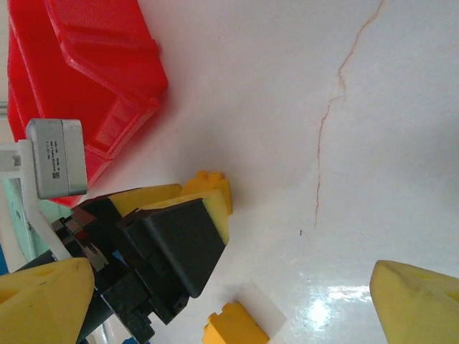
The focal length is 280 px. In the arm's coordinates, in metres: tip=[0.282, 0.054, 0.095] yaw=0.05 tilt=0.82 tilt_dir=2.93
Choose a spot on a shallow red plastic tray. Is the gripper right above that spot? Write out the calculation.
Shallow red plastic tray: pixel (83, 60)
Where the gripper would land: (344, 205)
Gap right in the image ≈ -0.161 m
Gap up in the image ≈ 0.079 m
Image right, in the arm's axes = (cos(yaw), sin(yaw)) = (cos(0.05), sin(0.05)) = (0.999, 0.050)
Image up, in the arm's axes = (-sin(yaw), cos(yaw)) = (-0.050, 0.999)
Move = gap right × image right + gap up × image up = -0.161 × (0.999, 0.050) + 0.079 × (-0.050, 0.999) = (-0.165, 0.071) m
New position = tip + move = (0.282, 0.054) + (-0.165, 0.071) = (0.117, 0.125) m
Length of the move = √((-0.165)² + 0.071²) = 0.180 m
Lined up (within 0.02 m)? 0.180 ≥ 0.02, so no
